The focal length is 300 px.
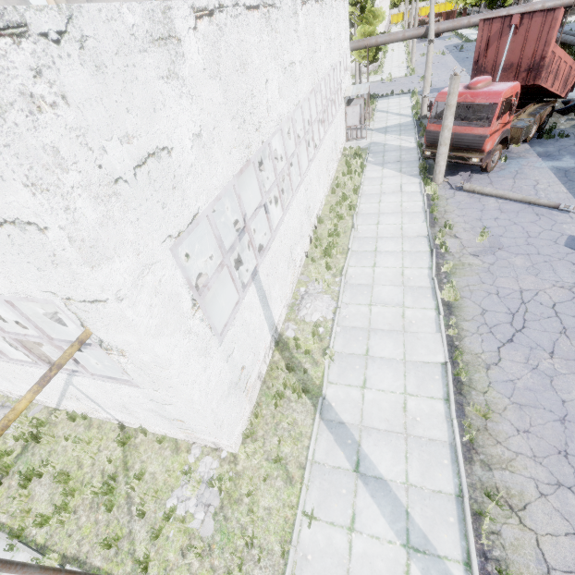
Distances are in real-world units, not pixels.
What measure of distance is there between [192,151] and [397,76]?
41.0 meters

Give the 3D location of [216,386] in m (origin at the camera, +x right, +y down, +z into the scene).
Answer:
(-1.46, 2.05, 6.13)

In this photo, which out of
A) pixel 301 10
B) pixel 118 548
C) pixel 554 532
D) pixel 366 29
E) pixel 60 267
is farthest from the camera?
pixel 366 29

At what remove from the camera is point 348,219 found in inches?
553

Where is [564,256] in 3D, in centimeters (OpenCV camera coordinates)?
(921, -104, 992)

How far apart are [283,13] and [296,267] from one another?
781 cm

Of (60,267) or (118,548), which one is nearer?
(60,267)

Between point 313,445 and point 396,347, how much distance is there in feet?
11.7

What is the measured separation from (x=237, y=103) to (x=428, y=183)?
1149cm

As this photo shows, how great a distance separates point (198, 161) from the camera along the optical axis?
16.9ft

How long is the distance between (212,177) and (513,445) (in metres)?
8.27

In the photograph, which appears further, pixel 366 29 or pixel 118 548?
pixel 366 29

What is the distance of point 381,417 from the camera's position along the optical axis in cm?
721

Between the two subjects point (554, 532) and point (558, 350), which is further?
point (558, 350)

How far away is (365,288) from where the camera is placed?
10480 millimetres

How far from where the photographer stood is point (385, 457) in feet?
21.6

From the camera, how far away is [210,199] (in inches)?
219

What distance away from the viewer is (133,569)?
5918 millimetres

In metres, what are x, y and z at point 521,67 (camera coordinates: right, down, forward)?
(10.77, -10.10, 13.60)

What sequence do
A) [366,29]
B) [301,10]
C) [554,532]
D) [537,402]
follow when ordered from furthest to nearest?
1. [366,29]
2. [301,10]
3. [537,402]
4. [554,532]

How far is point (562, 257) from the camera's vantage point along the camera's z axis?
9.90 m

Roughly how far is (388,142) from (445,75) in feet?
65.7

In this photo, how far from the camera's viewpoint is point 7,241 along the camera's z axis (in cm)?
340
